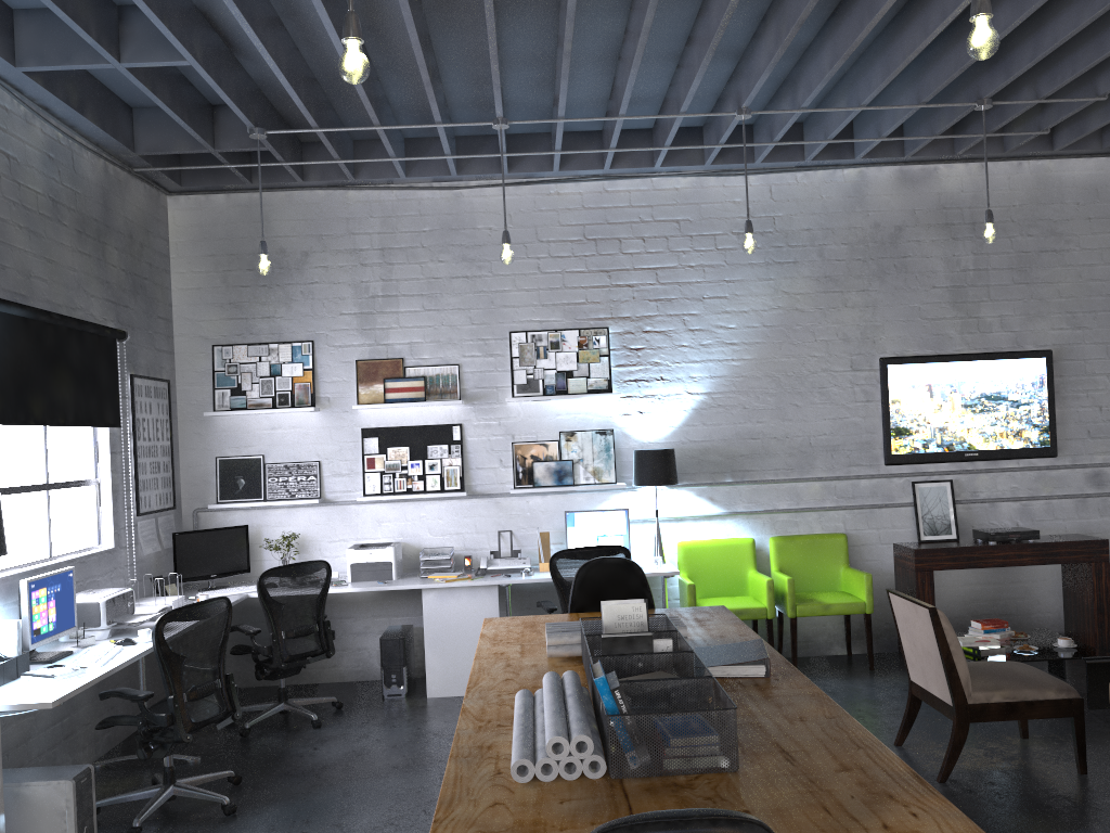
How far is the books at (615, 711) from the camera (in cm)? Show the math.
Edges: (593, 663), (638, 766)
Physical size: about 28.4 cm
Size in the image = sqrt((638 - 593)^2 + (766 - 663)^2) = 112 px
Focal length: about 960 px
Depth = focal length * physical size / size in the image = 960 * 28.4 / 112 = 243.4 cm
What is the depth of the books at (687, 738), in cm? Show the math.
Edges: (658, 734), (718, 734)
Physical size: about 15.3 cm
Size in the image = 718 - 658 = 60 px
Depth = focal length * physical size / size in the image = 960 * 15.3 / 60 = 244.8 cm
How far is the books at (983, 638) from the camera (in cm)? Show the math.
Edges: (960, 639), (1002, 636)
Physical size: about 27.6 cm
Size in the image = sqrt((1002 - 960)^2 + (639 - 636)^2) = 42 px
Depth = focal length * physical size / size in the image = 960 * 27.6 / 42 = 630.9 cm
